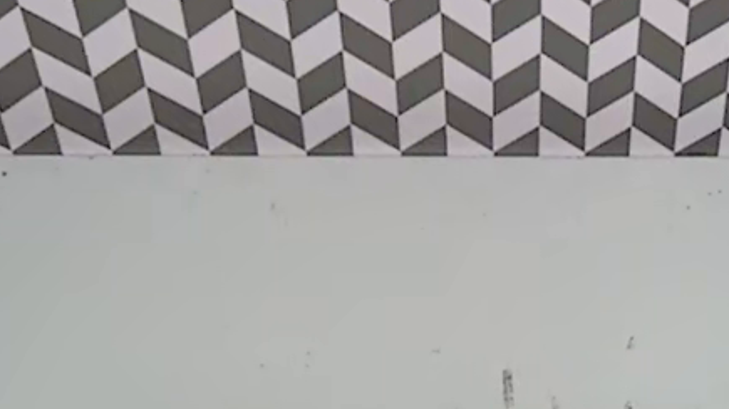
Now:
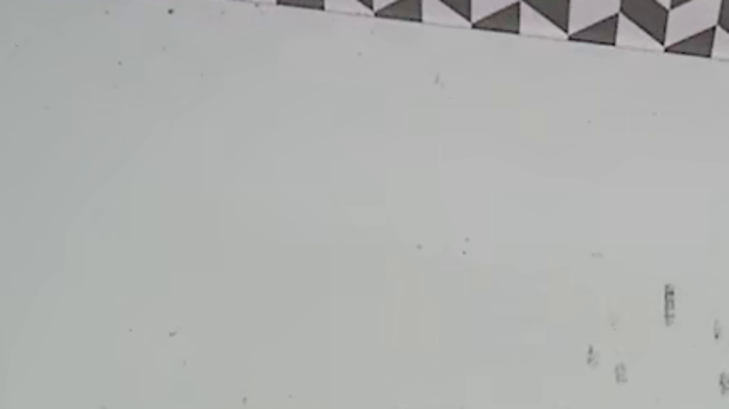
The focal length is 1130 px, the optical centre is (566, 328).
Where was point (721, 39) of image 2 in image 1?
[546, 138]
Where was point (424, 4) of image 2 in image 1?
[258, 138]
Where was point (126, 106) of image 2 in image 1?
out of view
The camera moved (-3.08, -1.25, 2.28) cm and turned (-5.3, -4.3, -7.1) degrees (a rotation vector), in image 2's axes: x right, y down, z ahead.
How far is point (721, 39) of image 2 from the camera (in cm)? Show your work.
Same point in image 1: (546, 138)
Lens distortion: small, but non-square pixels can throw off triangulation
Depth by eye ≈ 57.1 cm
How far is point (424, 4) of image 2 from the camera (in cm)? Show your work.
Same point in image 1: (258, 138)
Lens distortion: small, but non-square pixels can throw off triangulation
Depth by eye ≈ 56.7 cm
